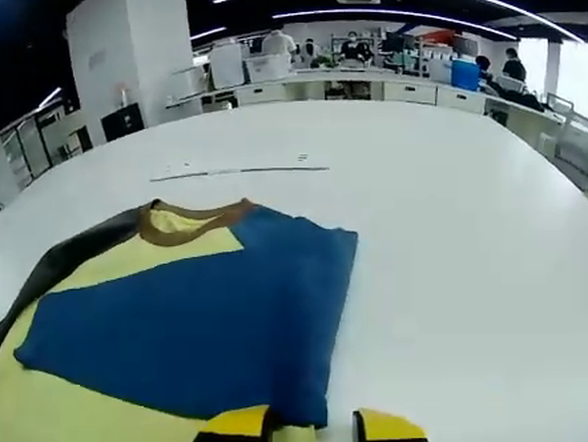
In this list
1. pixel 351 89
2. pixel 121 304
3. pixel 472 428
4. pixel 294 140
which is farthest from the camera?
pixel 351 89

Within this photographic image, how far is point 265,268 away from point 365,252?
0.078 meters

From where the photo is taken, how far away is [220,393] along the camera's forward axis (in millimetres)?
120

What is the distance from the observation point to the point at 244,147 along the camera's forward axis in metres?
0.488

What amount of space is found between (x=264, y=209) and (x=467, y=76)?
2.297 meters

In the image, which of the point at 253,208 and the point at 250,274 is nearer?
the point at 250,274

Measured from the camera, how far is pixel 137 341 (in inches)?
5.90

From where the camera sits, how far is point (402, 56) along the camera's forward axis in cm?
412.3

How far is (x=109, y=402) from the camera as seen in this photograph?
0.117 metres

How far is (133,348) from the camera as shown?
14.5 centimetres

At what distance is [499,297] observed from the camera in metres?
0.156

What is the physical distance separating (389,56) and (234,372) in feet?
18.313

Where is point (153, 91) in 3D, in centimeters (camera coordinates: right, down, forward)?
(-121.8, -120.5, 207.6)

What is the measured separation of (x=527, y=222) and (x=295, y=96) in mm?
2264

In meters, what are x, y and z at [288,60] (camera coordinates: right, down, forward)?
(-0.064, -1.365, 2.090)

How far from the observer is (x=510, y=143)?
19.35 inches

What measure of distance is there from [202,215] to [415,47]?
17.594 ft

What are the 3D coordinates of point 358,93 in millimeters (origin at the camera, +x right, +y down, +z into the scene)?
(969, -2051, 4047)

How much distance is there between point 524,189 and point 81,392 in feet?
1.727

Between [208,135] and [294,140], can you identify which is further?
[208,135]

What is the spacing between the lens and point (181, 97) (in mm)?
2149

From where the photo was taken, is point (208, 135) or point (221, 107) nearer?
point (208, 135)

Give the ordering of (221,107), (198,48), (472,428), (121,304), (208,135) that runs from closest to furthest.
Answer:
(472,428) → (121,304) → (208,135) → (221,107) → (198,48)
